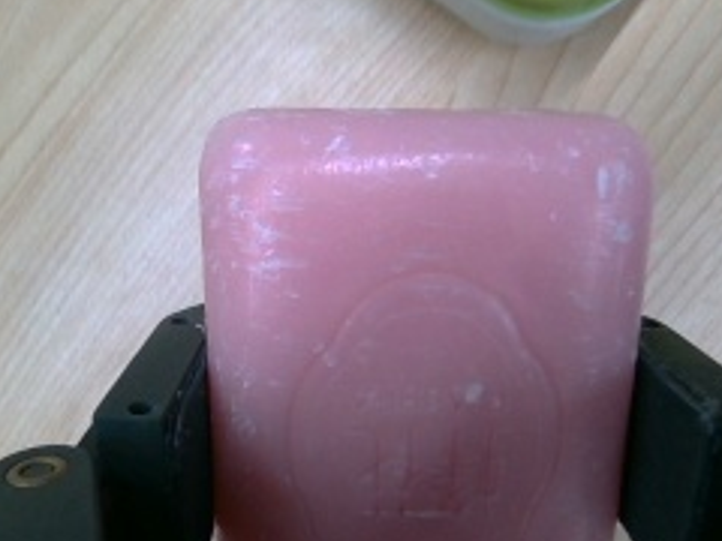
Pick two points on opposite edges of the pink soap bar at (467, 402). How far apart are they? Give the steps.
Real size ≈ 5.3 cm
Edge pixels: (212, 402), (627, 402)
Size in pixels = 627 − 212 = 415 px
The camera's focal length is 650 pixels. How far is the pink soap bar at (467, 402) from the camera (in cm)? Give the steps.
Depth = focal length × real size / size in pixels = 650 × 5.3 / 415 = 8.3 cm
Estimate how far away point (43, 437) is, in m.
0.181
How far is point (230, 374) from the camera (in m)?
0.082
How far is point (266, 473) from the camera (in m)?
0.084
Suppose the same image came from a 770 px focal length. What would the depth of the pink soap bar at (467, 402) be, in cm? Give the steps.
Depth = focal length × real size / size in pixels = 770 × 5.3 / 415 = 9.8 cm
